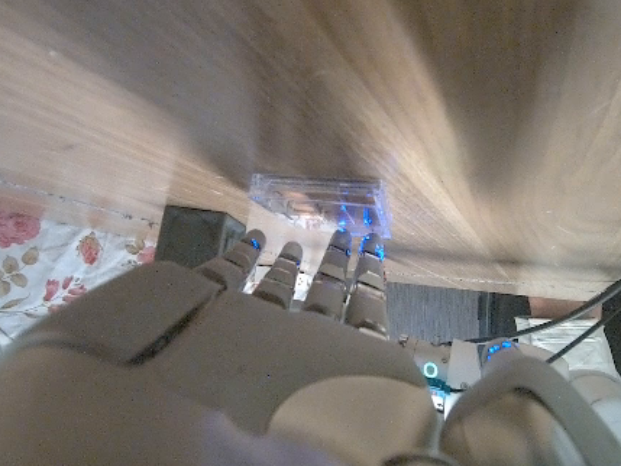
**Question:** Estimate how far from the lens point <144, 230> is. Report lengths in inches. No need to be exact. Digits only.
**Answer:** 19

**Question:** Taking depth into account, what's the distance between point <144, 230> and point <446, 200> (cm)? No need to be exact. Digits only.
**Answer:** 45

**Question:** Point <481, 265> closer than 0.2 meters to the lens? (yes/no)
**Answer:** No.

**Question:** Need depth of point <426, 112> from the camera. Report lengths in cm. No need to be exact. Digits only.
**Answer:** 9

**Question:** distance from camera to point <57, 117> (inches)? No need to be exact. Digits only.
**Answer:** 6

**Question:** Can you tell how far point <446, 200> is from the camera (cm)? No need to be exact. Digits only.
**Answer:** 16

